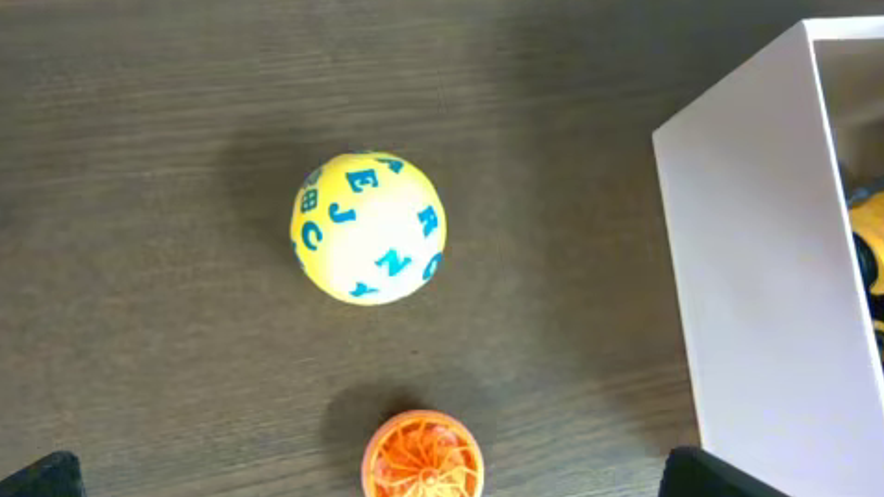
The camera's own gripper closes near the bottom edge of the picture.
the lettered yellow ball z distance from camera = 23.2 cm
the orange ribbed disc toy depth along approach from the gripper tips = 12.0 cm
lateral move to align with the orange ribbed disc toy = right 1.7 cm
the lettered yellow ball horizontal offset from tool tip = left 0.5 cm
